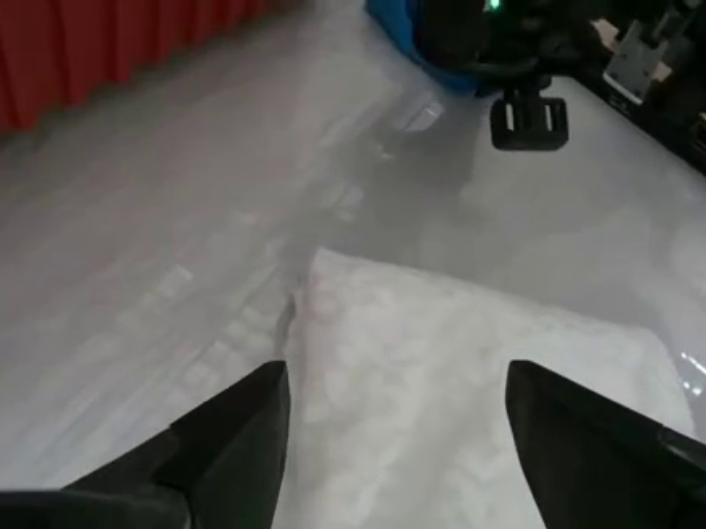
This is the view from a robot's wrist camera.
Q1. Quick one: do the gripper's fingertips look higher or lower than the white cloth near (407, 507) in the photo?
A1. higher

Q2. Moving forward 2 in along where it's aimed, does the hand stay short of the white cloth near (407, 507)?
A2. yes

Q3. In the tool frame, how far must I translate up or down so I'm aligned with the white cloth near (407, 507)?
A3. down 5.2 in

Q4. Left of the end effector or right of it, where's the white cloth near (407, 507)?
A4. right

